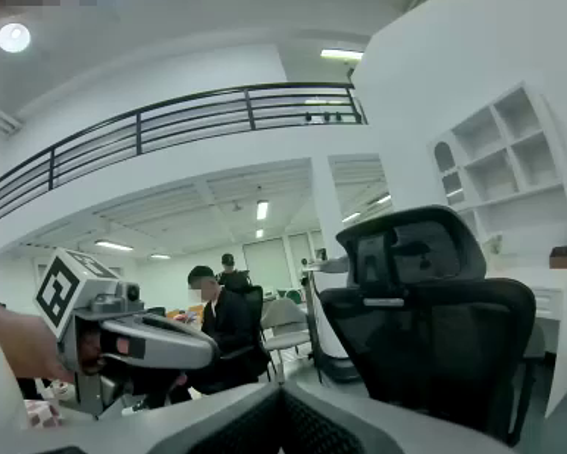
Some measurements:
Pixel (224, 149) is at a depth of 9.0 feet.
In this image, the depth of pixel (169, 134) is roughly 9.4 feet.
By my estimate, pixel (106, 128) is 9.0 feet from the camera.
The z-distance from the camera to pixel (391, 190) is 9.3 feet.
Measured from the camera, the farther of pixel (353, 153) and pixel (485, 254) is pixel (353, 153).
